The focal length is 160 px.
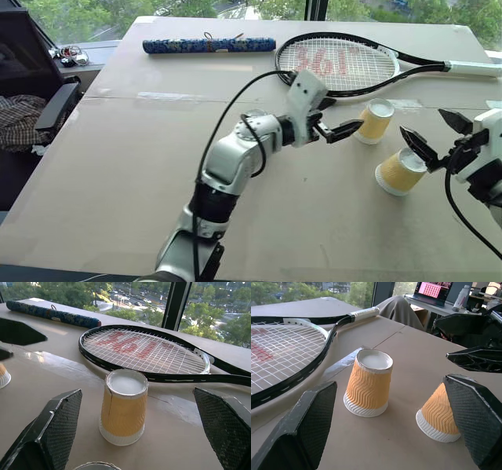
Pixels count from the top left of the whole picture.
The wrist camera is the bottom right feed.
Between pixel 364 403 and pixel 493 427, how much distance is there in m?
0.18

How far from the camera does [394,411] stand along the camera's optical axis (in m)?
0.26

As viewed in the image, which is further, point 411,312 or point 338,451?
point 411,312

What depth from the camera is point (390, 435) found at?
0.729 ft

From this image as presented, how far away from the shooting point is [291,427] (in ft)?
0.19

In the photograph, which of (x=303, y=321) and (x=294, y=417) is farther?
(x=303, y=321)

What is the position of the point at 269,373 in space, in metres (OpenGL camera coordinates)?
(-0.181, 0.005, -0.259)

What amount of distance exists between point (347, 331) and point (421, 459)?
397mm

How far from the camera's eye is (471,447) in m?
0.07

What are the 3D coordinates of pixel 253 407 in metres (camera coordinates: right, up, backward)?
(-0.161, -0.040, -0.199)

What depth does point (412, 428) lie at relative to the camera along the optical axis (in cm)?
23.9

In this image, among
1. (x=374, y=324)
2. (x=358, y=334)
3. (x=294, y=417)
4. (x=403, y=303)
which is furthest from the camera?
(x=403, y=303)

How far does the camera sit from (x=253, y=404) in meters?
0.20

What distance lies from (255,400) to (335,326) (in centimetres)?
27.8

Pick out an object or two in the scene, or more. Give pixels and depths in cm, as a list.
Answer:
- laptop [432,289]: 137.7 cm

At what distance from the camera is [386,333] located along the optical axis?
0.52m

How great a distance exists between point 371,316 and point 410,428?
0.49m

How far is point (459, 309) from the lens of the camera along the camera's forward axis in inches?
51.89
